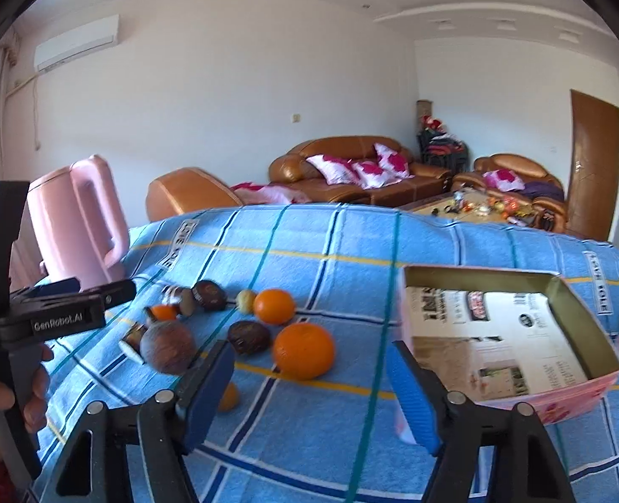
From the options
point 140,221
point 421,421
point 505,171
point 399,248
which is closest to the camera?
point 421,421

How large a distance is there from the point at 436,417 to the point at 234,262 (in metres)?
0.300

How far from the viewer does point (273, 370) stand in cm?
18.9

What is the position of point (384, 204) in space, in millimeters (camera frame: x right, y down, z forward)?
(650, -415, 2177)

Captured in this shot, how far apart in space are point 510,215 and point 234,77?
8.312 feet

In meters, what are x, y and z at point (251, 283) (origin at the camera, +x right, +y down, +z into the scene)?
(-0.068, 0.037, 0.299)

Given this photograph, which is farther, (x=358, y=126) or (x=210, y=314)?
(x=358, y=126)

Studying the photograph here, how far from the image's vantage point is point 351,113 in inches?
113.63

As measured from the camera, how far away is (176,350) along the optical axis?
0.574 ft

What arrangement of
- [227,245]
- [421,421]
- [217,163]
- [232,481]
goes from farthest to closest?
[217,163] > [227,245] > [232,481] > [421,421]

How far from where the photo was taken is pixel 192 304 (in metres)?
0.262

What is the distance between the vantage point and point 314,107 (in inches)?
101.47

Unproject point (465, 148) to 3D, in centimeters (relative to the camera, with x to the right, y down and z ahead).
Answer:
(234.8, -161.8, 322.1)

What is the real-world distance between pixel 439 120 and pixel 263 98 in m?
2.728

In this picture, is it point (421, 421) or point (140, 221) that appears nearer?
point (421, 421)

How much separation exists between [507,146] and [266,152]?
3.361 meters

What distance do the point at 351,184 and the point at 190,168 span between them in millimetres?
1340

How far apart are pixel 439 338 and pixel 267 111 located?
2.611 m

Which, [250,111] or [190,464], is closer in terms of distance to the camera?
[190,464]

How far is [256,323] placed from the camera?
21.8 cm

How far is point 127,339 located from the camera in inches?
7.31

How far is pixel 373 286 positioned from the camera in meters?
0.273

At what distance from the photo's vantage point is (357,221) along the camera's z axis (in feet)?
1.057
